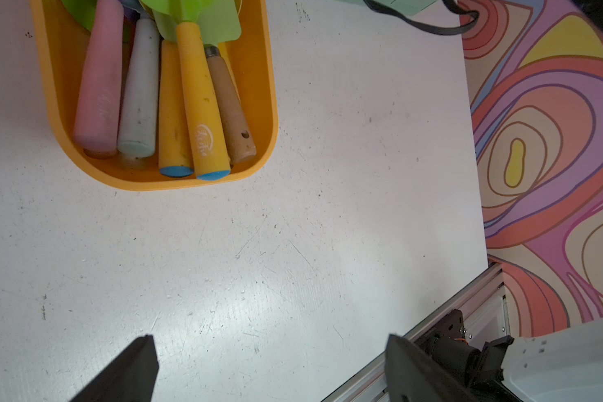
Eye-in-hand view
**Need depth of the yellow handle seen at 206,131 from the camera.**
7.8 in

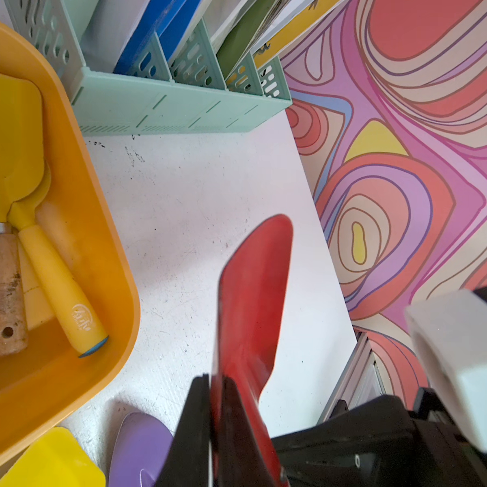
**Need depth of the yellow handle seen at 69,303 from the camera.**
8.0 in

